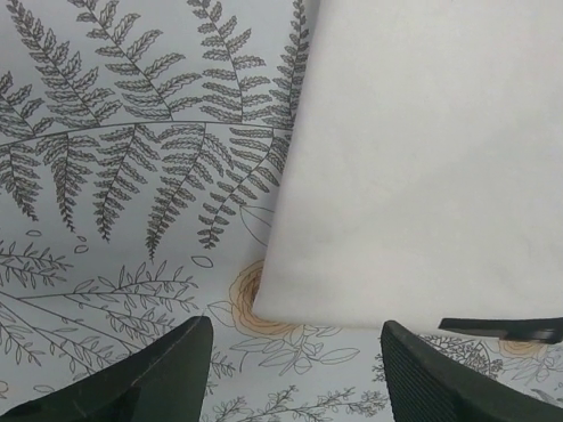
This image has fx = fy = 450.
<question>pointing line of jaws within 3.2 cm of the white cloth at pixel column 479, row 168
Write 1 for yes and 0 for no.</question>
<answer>0</answer>
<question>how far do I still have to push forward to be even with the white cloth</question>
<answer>6.9 cm</answer>
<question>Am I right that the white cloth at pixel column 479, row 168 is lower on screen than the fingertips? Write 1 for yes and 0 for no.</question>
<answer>0</answer>
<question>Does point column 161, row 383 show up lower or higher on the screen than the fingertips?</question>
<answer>lower</answer>
